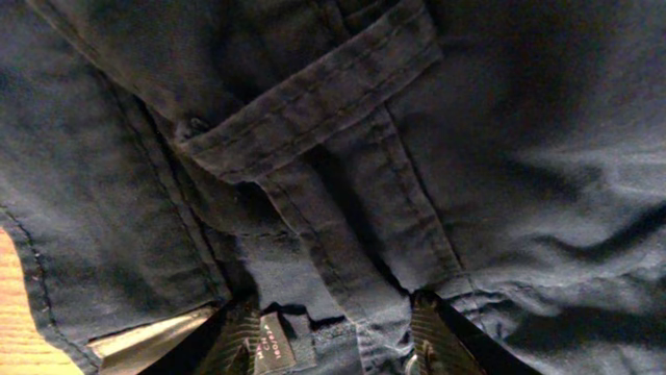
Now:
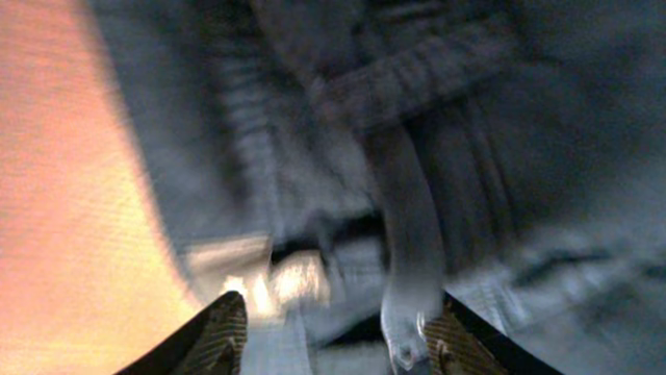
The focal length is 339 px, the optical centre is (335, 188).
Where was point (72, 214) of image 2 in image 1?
out of view
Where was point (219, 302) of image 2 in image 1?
on the gripper
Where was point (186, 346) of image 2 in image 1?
on the gripper
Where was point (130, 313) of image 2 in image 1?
out of view
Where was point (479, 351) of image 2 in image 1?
on the gripper
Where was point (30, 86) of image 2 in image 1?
out of view
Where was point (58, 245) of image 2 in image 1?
out of view
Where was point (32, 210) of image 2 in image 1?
out of view
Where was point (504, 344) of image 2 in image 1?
on the gripper
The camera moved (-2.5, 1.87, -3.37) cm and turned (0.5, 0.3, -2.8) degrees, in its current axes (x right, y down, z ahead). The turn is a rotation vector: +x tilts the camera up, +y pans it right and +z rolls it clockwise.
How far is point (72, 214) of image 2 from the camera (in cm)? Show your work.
Match in image 1: out of view, so can't triangulate
Depth ~ 11.5 cm
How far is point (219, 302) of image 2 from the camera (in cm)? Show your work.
Match in image 1: it moves with the camera, so can't triangulate
Depth ~ 8.2 cm
